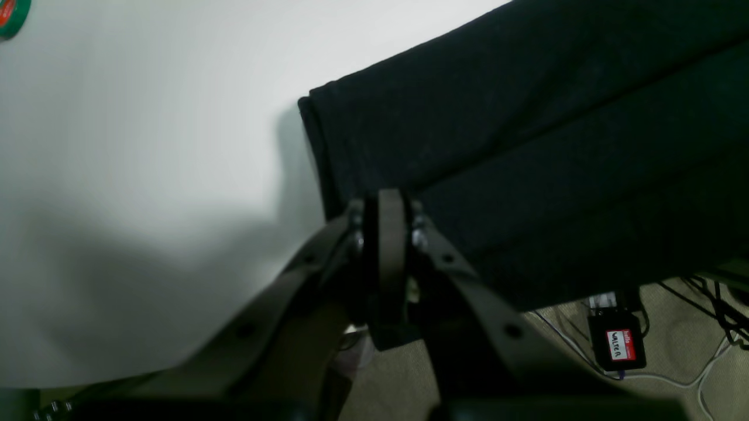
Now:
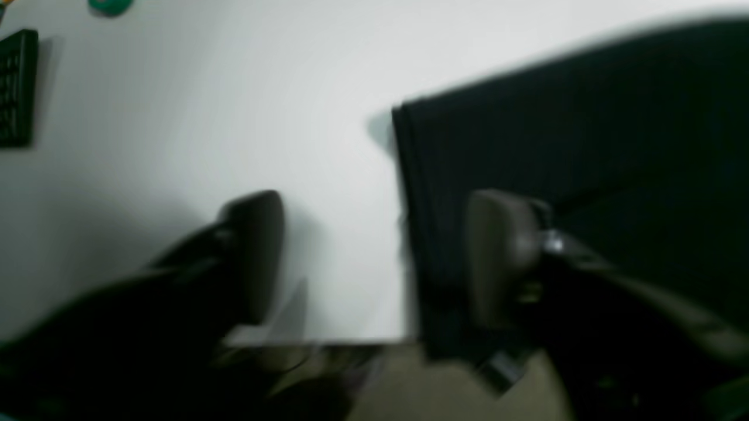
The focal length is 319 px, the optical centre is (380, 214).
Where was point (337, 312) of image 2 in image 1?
hidden
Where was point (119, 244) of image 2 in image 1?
[47, 270]
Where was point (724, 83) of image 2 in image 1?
[653, 19]
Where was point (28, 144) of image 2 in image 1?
out of view
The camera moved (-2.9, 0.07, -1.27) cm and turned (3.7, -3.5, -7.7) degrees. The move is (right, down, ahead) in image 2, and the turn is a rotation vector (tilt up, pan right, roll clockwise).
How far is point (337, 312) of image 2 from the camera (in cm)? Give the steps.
Same point in image 1: hidden, so can't triangulate
Depth by eye ≈ 24.8 cm
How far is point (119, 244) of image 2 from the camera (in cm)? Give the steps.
Same point in image 1: (47, 270)
Lens distortion: too large to triangulate
Depth by eye ≈ 28.9 cm
